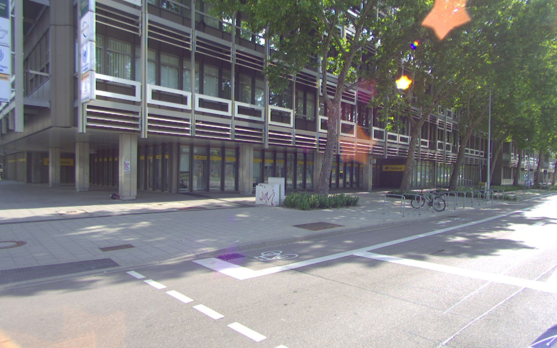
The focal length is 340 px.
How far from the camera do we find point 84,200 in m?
15.3

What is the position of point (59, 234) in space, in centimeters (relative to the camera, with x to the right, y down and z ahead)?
(-528, 140, 795)

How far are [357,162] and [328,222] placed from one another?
2561 cm

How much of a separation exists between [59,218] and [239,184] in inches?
469

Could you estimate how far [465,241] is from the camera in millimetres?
8652

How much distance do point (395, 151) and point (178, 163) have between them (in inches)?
810

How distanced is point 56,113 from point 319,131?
17.0m

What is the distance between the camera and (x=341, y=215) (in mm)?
12644

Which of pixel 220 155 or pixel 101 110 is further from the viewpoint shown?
pixel 220 155

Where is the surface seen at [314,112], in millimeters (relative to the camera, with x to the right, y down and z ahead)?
(2638, -4422, 25603)

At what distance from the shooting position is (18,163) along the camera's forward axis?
35.2m

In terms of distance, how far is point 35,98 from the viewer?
13.4 m

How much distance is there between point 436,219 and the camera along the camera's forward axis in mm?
13583

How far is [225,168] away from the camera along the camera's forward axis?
77.1 ft

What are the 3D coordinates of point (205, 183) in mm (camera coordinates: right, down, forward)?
(-4869, 577, 22402)

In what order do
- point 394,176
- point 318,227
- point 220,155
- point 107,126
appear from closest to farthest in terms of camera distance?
point 318,227 < point 107,126 < point 220,155 < point 394,176

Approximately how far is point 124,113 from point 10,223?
6.46 m

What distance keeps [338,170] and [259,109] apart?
1402cm

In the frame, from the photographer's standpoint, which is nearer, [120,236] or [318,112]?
[120,236]

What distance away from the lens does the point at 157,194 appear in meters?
18.4

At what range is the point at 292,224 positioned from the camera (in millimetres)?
10275

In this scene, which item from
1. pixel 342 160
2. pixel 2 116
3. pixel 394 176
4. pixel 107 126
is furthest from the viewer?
pixel 394 176

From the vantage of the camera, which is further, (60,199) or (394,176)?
(394,176)
